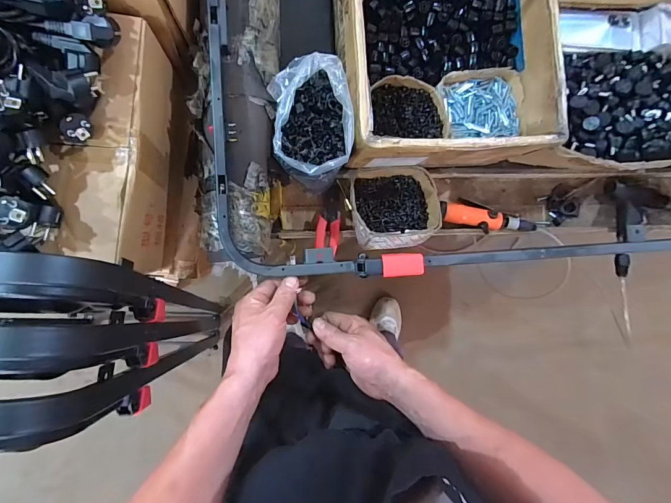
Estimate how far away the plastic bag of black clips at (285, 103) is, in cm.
61.8
